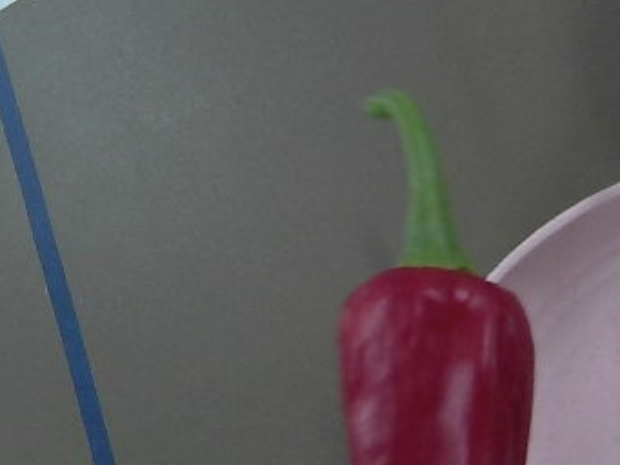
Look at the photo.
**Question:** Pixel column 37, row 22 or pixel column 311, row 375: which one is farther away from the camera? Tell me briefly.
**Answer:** Probably pixel column 37, row 22.

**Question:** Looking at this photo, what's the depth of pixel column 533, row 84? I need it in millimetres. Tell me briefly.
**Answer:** Roughly 254 mm.

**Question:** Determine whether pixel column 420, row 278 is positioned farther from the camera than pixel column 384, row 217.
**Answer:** No.

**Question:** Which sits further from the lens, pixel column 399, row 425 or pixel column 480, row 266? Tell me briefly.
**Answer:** Pixel column 480, row 266, by depth.

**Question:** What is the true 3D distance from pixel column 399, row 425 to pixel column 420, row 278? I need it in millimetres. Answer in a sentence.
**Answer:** They're about 27 mm apart.

